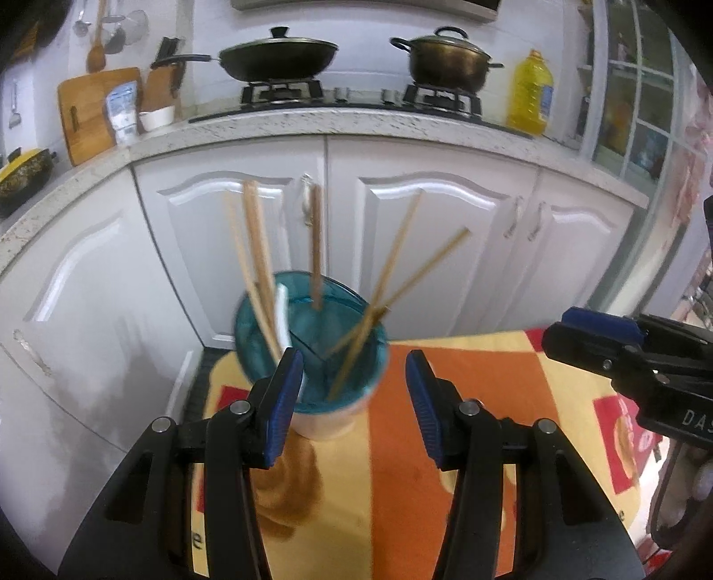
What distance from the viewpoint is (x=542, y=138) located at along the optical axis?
0.745m

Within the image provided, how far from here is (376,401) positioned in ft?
0.982

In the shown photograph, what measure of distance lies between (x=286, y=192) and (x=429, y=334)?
0.566 metres

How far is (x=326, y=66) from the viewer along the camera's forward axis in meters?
0.554

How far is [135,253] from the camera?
49.6 cm

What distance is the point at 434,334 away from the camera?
80.1cm

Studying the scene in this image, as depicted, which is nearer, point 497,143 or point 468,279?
point 497,143

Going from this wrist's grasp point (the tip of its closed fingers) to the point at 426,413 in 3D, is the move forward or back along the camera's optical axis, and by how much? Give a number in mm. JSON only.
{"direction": "back", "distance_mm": 44}

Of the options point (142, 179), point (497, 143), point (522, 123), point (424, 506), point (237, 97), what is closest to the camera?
point (424, 506)

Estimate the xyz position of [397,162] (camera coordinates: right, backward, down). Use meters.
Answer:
(0.082, -0.462, -0.237)

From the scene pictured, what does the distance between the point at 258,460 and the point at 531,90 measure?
1.144 m

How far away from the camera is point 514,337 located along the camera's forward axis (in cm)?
36.9

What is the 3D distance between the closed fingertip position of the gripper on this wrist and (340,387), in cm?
11.8

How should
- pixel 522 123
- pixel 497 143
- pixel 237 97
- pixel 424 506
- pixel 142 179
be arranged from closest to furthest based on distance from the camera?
pixel 424 506 < pixel 497 143 < pixel 142 179 < pixel 522 123 < pixel 237 97

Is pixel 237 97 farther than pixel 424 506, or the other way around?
pixel 237 97

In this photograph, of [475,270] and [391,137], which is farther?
[475,270]

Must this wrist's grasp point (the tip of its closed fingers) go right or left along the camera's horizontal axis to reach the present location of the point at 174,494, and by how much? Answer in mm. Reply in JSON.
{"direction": "left", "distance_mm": 46}

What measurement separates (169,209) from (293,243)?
1.033 ft

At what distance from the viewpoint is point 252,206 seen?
200mm

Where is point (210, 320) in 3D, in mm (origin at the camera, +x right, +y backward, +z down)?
(-441, -771, 88)

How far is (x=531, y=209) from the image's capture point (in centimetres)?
50.7

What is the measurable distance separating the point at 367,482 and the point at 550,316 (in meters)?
0.853

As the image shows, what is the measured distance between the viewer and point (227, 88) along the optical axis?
0.762 metres

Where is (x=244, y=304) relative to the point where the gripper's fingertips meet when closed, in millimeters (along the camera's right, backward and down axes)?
(-87, -80, -24)

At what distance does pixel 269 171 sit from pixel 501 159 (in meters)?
0.452

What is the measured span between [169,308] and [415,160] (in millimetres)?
727

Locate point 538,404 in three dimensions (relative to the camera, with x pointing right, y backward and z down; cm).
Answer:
(25.0, -28.3, 15.2)
